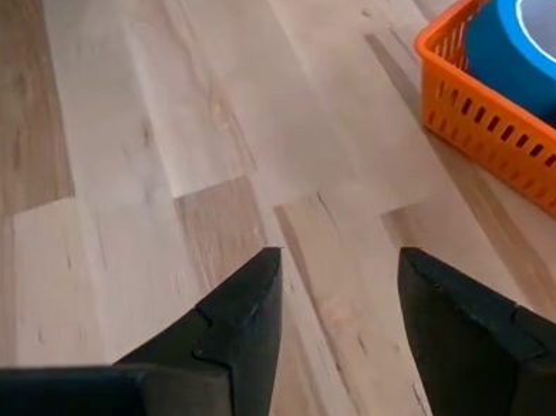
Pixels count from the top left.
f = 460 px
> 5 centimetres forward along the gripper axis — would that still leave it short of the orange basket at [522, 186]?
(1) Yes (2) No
1
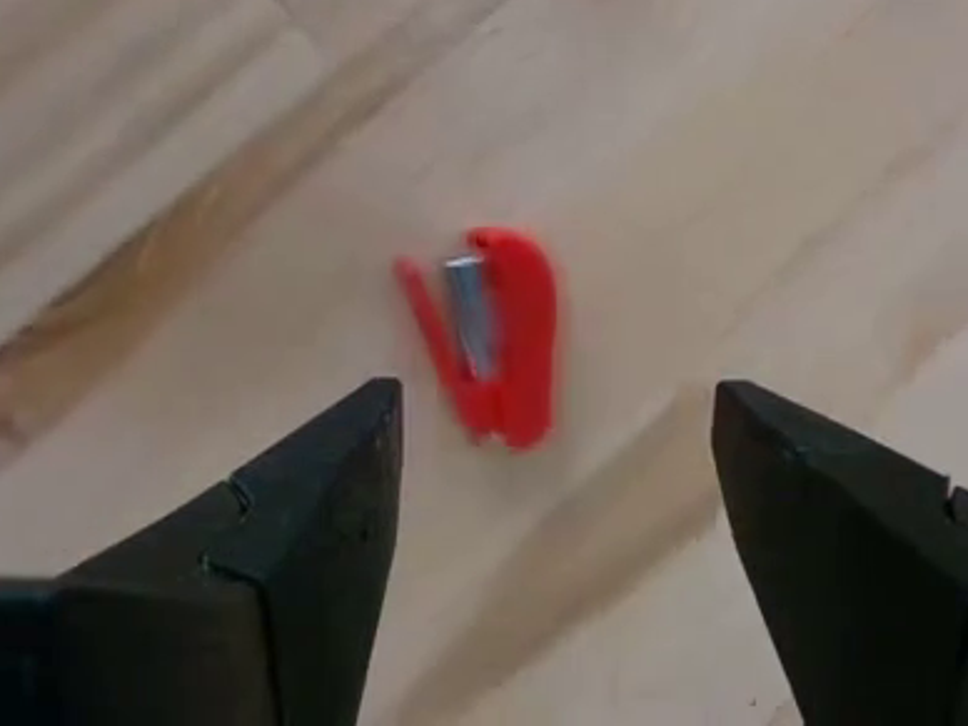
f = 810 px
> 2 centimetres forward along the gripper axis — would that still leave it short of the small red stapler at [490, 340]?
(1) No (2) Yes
2
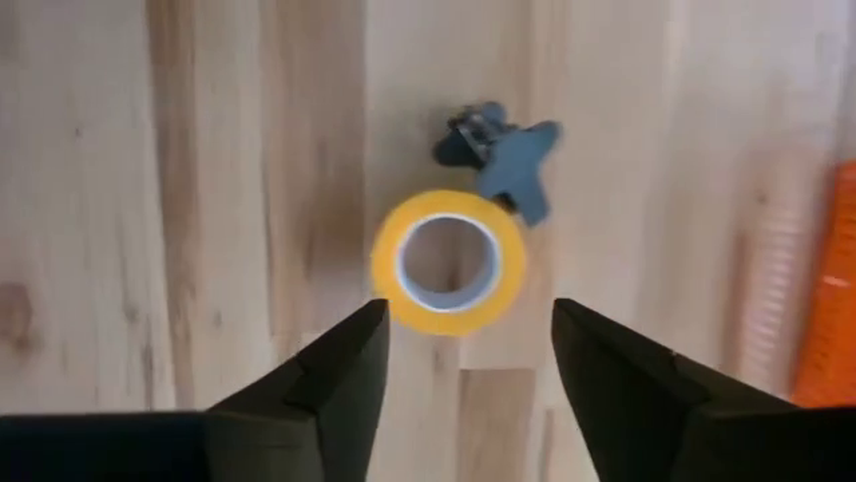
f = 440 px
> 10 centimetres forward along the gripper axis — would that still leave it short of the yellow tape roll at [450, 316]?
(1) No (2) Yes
1
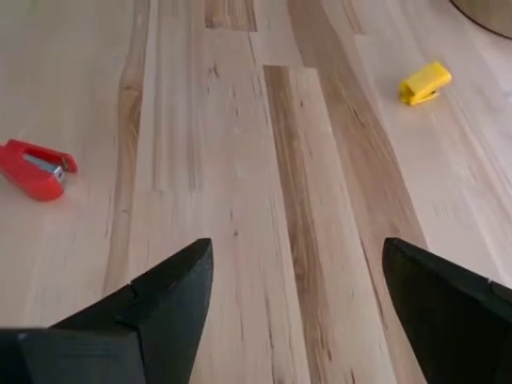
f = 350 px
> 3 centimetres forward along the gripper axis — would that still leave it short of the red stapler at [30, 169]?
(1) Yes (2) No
1
